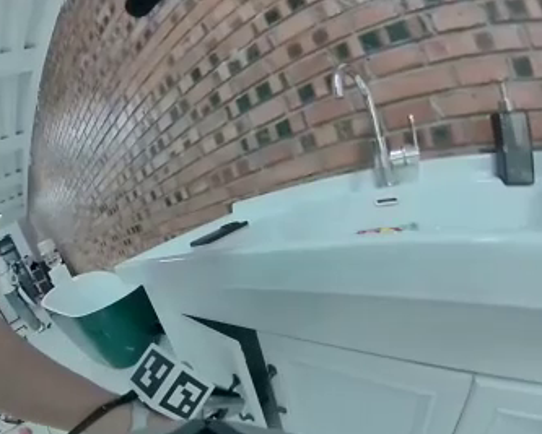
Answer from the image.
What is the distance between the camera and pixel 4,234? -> 3.44 m
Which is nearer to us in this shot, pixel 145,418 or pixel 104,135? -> pixel 145,418
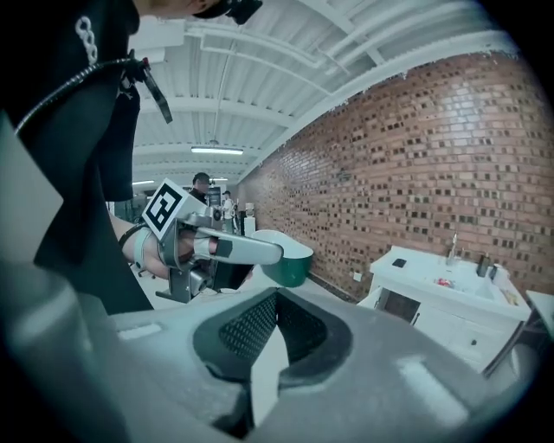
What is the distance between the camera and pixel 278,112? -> 1.99 m
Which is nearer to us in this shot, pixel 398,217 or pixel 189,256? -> pixel 189,256
